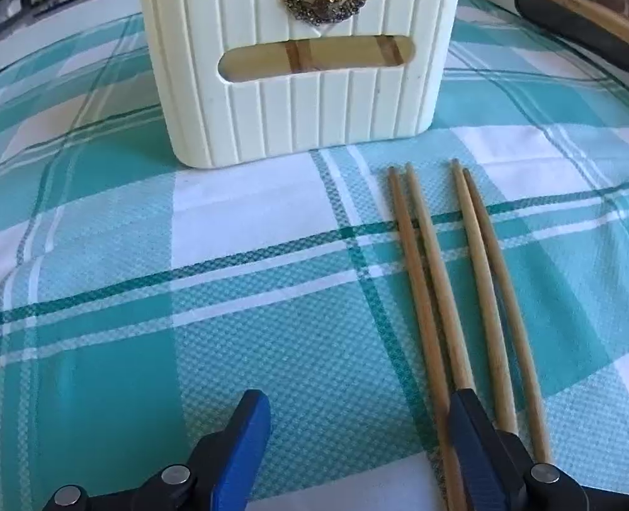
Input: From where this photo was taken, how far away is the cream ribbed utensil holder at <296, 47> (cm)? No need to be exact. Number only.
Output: 16
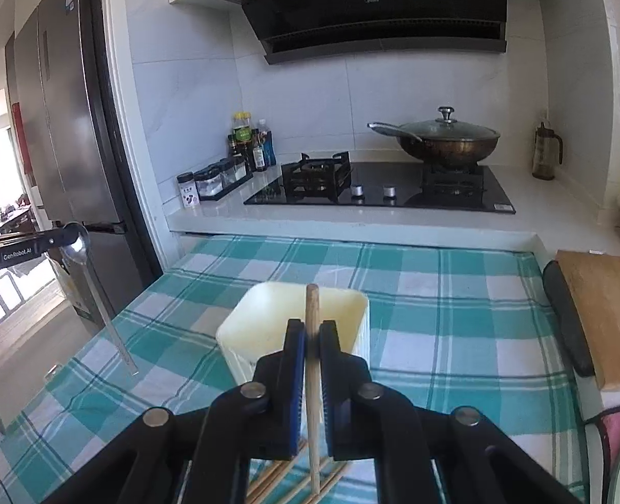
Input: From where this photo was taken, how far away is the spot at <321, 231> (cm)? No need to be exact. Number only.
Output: 75
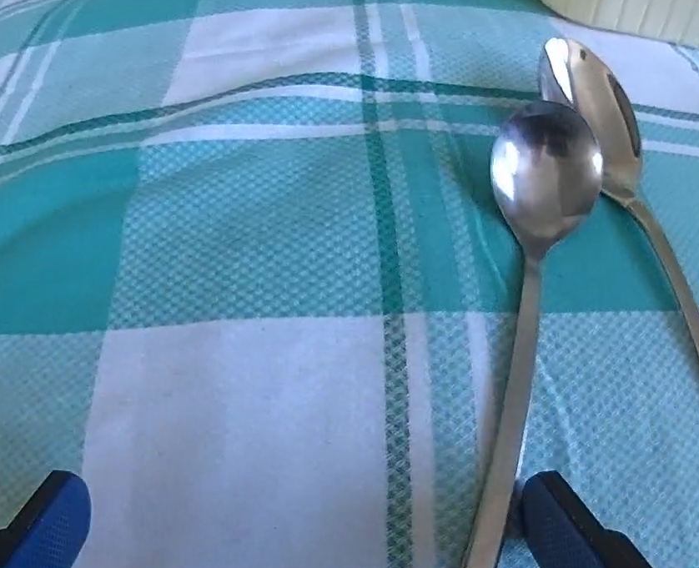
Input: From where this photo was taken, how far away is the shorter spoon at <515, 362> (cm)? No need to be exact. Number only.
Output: 13
